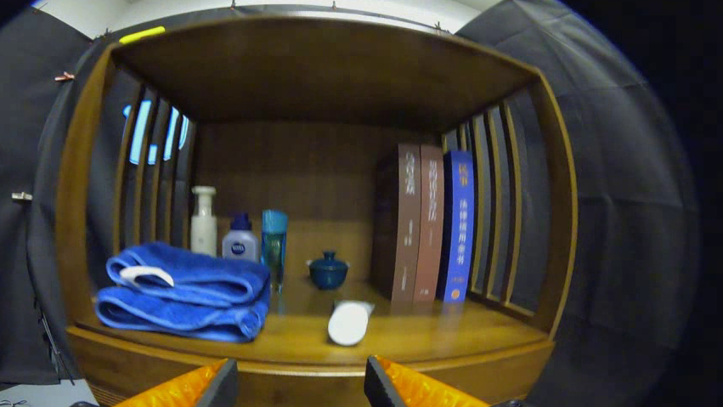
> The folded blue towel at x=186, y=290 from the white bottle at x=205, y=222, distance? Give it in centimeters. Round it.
19 cm.
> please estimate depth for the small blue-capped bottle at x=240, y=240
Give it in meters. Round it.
0.40 m.
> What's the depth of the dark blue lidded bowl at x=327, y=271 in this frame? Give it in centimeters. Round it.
42 cm.
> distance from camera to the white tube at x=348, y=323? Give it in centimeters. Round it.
23 cm.
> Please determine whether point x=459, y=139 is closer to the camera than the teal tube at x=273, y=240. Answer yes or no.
No.
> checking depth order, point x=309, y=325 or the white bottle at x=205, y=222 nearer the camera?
Point x=309, y=325.
